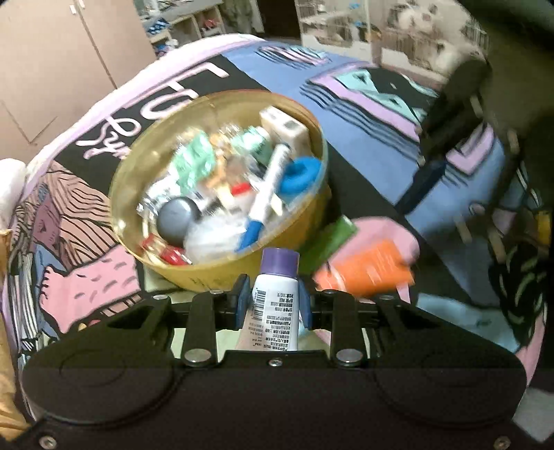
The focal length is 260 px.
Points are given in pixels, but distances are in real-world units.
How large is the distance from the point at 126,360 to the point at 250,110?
36.2 centimetres

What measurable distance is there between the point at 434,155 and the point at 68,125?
84.62 inches

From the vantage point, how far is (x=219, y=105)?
0.362 m

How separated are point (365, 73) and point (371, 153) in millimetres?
251

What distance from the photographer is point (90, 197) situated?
0.401m

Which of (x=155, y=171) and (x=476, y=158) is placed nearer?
(x=476, y=158)

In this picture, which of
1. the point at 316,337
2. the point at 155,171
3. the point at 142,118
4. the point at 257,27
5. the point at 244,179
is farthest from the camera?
the point at 257,27

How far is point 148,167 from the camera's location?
359mm

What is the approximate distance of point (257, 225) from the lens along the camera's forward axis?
23.6cm

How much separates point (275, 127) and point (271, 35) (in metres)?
2.490

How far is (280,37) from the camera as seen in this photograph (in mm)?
2036

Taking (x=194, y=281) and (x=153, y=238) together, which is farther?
(x=153, y=238)

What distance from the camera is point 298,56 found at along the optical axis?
20.98 inches

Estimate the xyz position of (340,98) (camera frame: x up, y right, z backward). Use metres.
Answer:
(0.215, 0.115, -0.409)

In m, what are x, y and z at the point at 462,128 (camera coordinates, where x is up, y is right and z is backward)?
(0.060, 0.122, -0.128)

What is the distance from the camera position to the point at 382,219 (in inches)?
10.70

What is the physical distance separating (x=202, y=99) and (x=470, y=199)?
15.85 inches

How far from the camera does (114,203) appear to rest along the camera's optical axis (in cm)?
28.5

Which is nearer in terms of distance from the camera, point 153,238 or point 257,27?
point 153,238

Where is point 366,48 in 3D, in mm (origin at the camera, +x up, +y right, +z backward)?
(1072, 566, -1283)

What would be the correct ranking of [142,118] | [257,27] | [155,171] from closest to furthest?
[155,171] → [142,118] → [257,27]

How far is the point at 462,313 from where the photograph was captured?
19.1 centimetres

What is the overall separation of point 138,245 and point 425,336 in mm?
327
